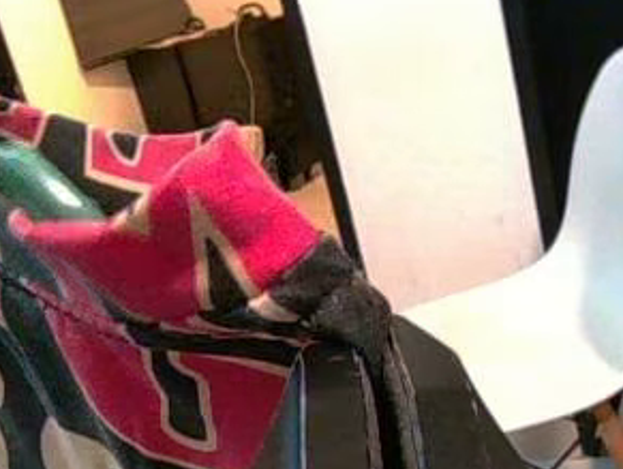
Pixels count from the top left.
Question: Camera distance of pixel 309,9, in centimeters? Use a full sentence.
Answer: The z-distance from the camera to pixel 309,9 is 136.0 centimeters.

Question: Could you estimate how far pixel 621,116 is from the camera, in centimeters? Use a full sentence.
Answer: From the viewpoint of this photo, pixel 621,116 is 103.1 centimeters away.

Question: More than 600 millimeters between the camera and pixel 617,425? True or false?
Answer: True

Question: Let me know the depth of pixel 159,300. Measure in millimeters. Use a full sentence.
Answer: From the lens, pixel 159,300 is about 97 millimeters away.

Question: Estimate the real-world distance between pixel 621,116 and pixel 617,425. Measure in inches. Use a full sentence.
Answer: The direct distance between pixel 621,116 and pixel 617,425 works out to 14.2 inches.

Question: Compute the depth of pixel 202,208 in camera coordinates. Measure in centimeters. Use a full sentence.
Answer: The range from the camera to pixel 202,208 is 8.8 centimeters.

